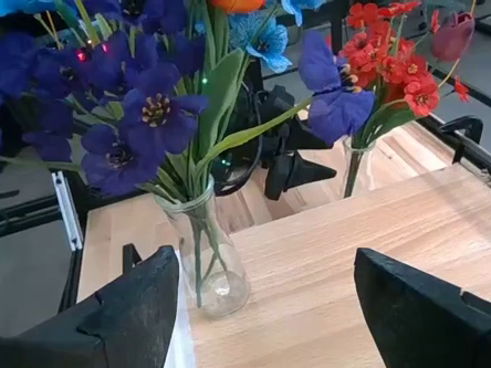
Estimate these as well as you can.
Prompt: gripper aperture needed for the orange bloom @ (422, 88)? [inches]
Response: roughly 1.5 inches

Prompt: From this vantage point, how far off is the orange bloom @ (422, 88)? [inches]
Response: roughly 15.1 inches

